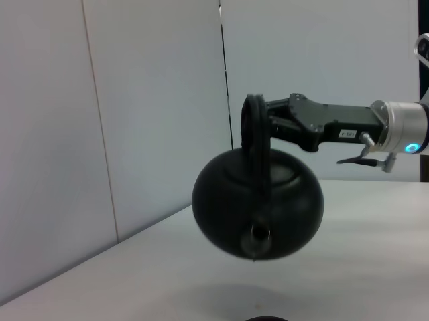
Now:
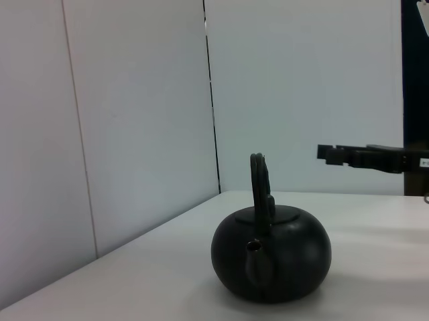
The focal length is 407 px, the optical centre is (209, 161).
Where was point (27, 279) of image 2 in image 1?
[52, 262]
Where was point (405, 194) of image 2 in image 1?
[421, 180]
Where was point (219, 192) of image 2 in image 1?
hidden
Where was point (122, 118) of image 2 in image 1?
[139, 108]
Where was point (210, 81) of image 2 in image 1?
[225, 69]
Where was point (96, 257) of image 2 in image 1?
[117, 241]
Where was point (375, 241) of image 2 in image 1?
[390, 225]
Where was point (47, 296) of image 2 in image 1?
[72, 278]
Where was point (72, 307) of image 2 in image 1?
[96, 288]
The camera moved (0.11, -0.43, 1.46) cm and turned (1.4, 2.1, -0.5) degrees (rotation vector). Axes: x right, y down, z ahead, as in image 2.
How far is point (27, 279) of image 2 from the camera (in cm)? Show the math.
In image 1: (52, 262)
Lens distortion: small
Corrected for the turn = (52, 262) rotated by (-1.4, -2.1, 0.5) degrees = (33, 273)
Parallax in x = 33 - 27 = 6 px, too small to triangulate
Depth by eye ≈ 54.1 cm
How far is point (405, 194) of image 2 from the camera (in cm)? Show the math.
In image 1: (421, 180)
Lens distortion: small
Corrected for the turn = (421, 180) rotated by (-1.4, -2.1, 0.5) degrees = (402, 191)
Parallax in x = 402 - 405 = -3 px, too small to triangulate
Depth by eye ≈ 81.9 cm
